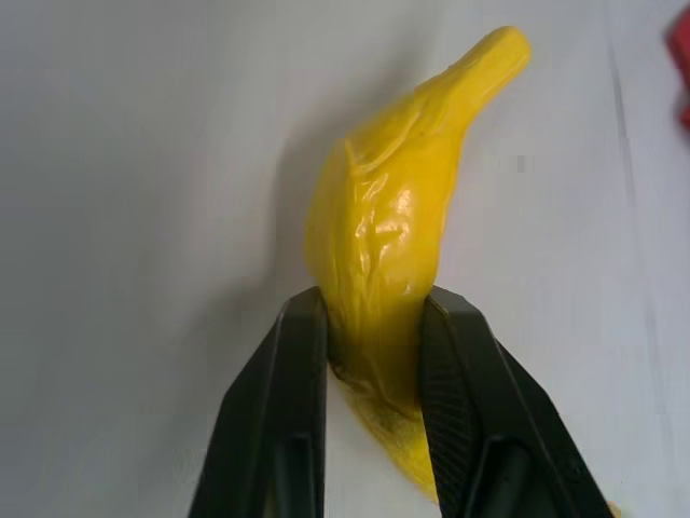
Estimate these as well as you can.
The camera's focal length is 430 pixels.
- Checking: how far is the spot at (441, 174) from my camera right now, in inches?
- about 3.3 inches
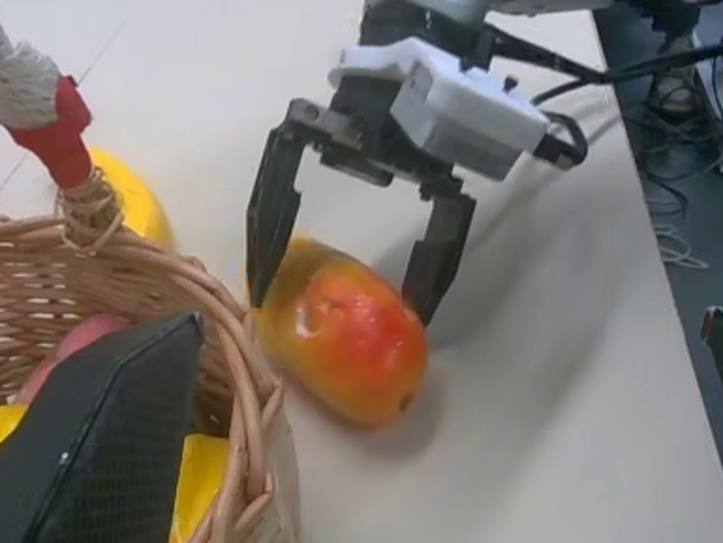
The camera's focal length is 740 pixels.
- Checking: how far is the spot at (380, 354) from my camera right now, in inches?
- about 12.0 inches
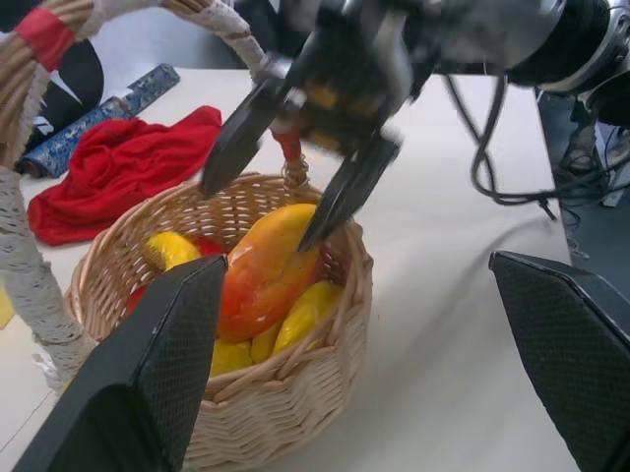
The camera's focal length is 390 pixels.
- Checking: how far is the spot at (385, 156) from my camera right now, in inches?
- about 7.6 inches
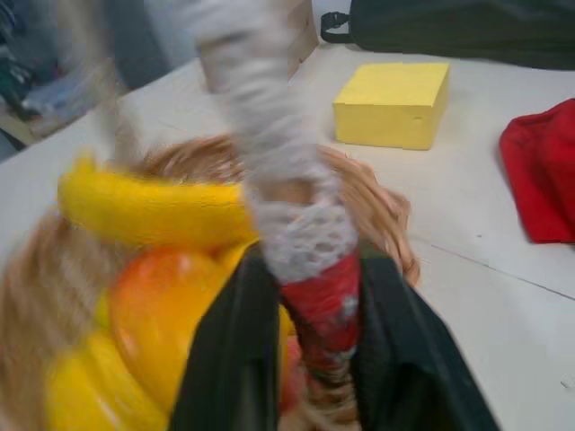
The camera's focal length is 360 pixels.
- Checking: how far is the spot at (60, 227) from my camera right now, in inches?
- about 8.0 inches
